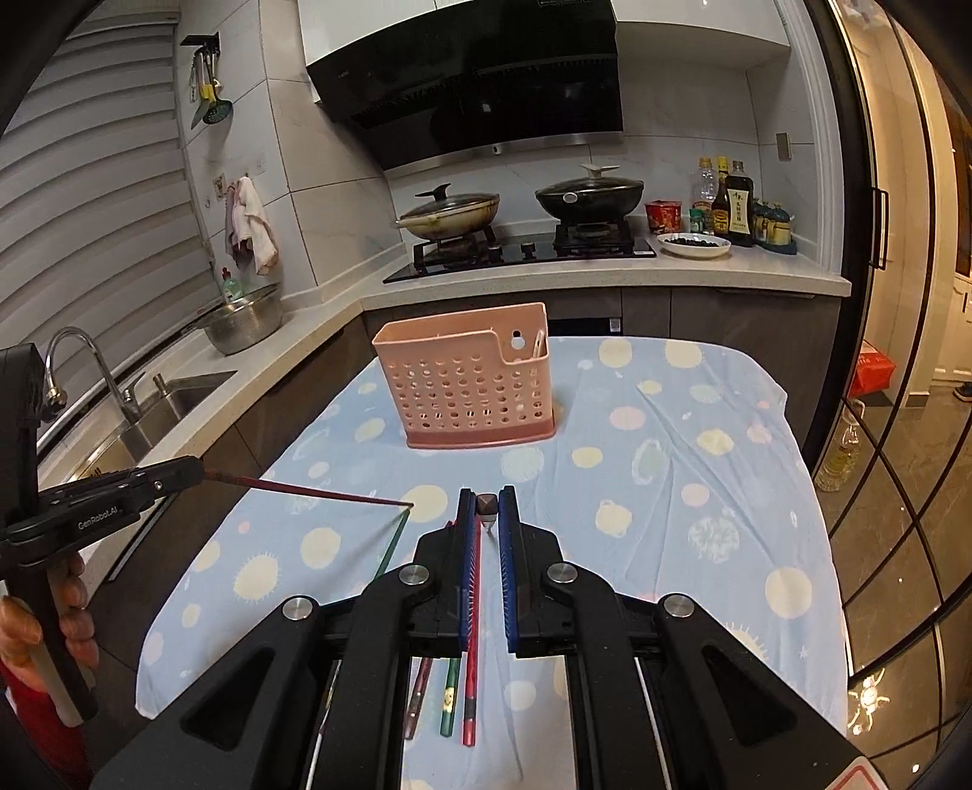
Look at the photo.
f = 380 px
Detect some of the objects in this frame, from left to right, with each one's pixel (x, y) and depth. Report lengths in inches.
stainless steel bowl: [239, 324], 30.9 in
black wok with lid: [446, 216], 38.0 in
green chopstick: [451, 688], 8.5 in
pink plastic basket: [481, 377], 15.5 in
black gas stove: [482, 250], 43.8 in
black wok with lid: [596, 197], 32.7 in
dark sauce bottle: [720, 205], 34.7 in
dark sauce bottle: [739, 187], 30.0 in

